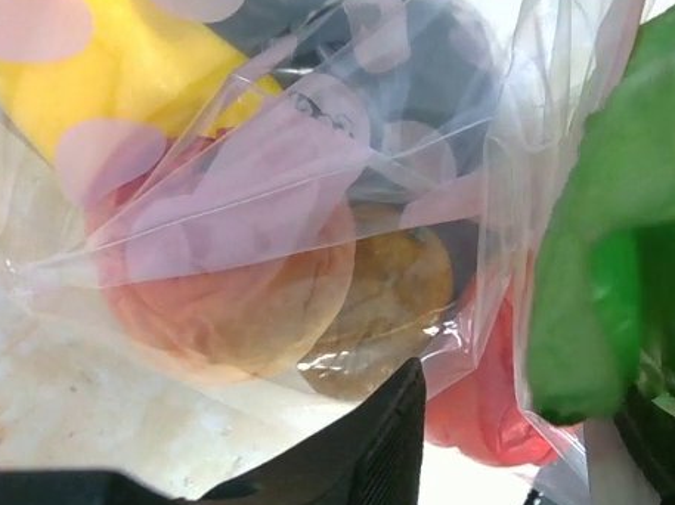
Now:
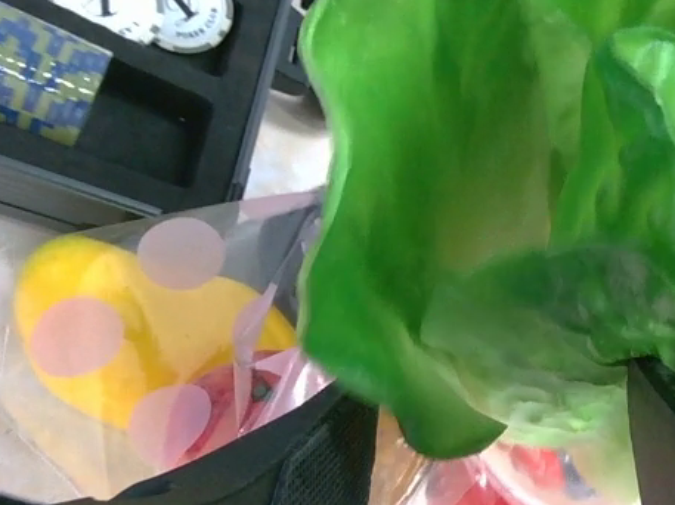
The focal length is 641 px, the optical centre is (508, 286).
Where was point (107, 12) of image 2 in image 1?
out of view
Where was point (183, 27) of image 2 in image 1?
out of view
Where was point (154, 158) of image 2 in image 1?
out of view
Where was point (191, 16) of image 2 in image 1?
out of view
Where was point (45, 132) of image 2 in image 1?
out of view
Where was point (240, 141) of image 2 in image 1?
out of view
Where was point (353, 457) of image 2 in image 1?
on the gripper
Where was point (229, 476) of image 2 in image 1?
on the gripper
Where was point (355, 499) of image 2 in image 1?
on the gripper
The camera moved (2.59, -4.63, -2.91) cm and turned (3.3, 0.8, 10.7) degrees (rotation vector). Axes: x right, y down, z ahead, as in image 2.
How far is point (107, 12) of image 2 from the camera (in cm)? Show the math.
In image 1: out of view, so can't triangulate
Depth by eye: about 24.7 cm
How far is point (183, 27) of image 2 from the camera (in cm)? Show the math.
In image 1: out of view, so can't triangulate
Depth by eye: about 26.7 cm
